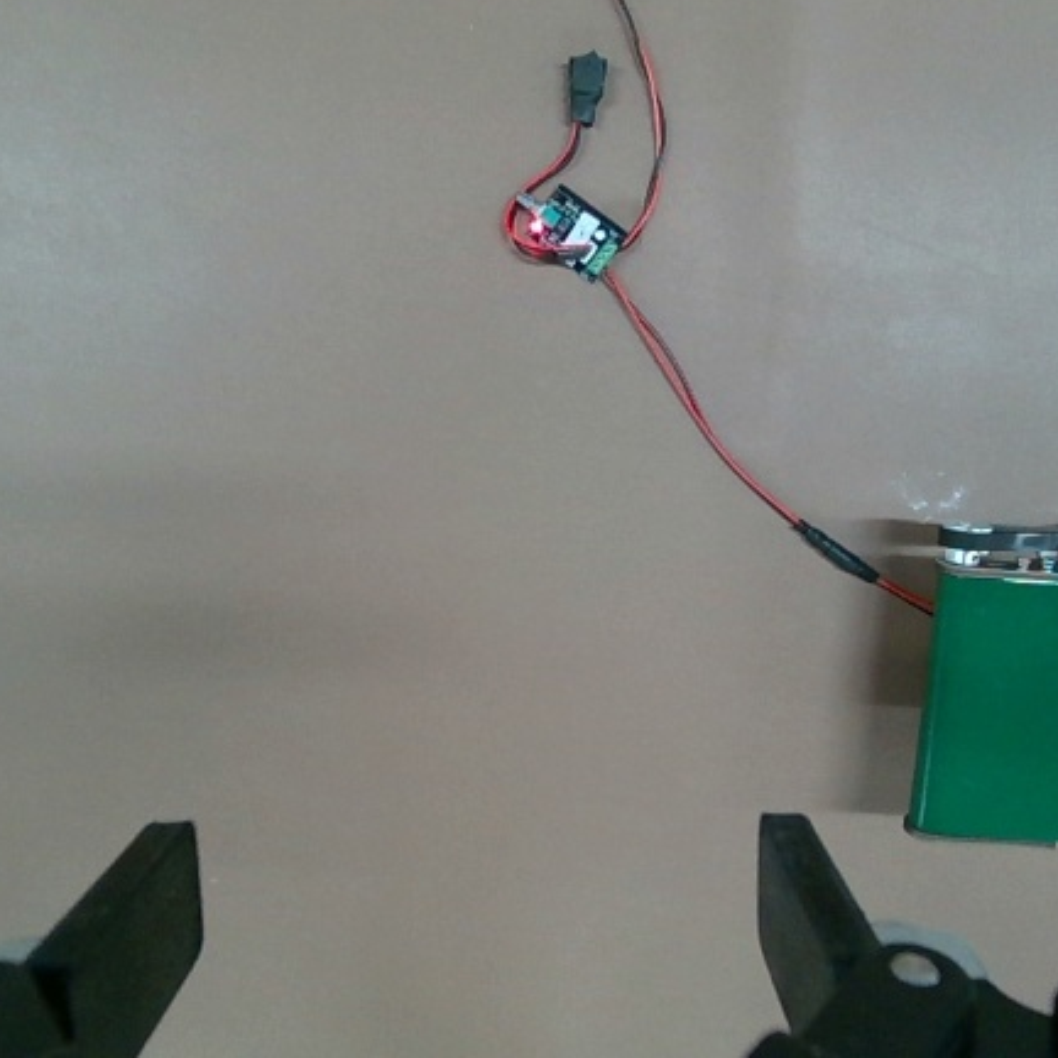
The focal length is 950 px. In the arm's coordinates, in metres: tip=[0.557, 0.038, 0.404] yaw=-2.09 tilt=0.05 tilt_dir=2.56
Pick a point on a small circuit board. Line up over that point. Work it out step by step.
Small circuit board: at (589, 238)
Where the gripper would land: (529, 487)
Gap right in the picture ≈ 0.037 m
Gap up in the picture ≈ 0.145 m
Picture right, in the arm's axes = (cos(yaw), sin(yaw)) = (cos(-2.09), sin(-2.09)) = (-0.496, -0.868)
Picture up, in the arm's axes = (-sin(yaw), cos(yaw)) = (0.868, -0.496)
Move = gap right × picture right + gap up × picture up = 0.037 × (-0.496, -0.868) + 0.145 × (0.868, -0.496) = (0.108, -0.104) m
Target = tip + move = (0.557, 0.038) + (0.108, -0.104) = (0.665, -0.066) m
Distance to move = √(0.108² + (-0.104)²) = 0.150 m
Lined up already (within 0.02 m)? 0.150 ≥ 0.02, so no
